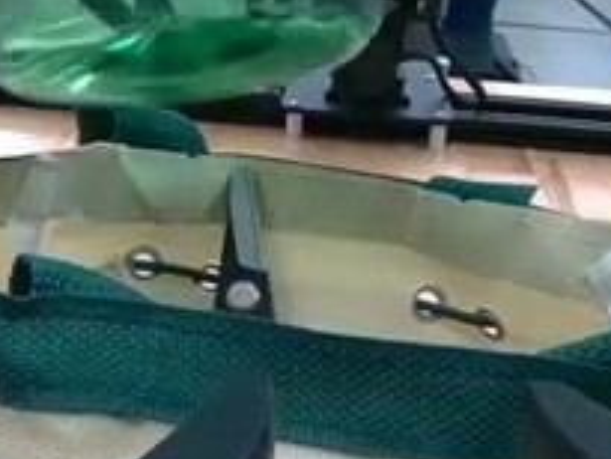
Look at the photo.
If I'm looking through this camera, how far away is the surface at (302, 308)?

about 23.0 cm

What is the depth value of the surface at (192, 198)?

about 23.7 cm

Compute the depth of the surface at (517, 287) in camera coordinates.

about 23.6 cm

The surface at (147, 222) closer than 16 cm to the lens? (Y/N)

N

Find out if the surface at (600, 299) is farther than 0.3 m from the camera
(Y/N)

N

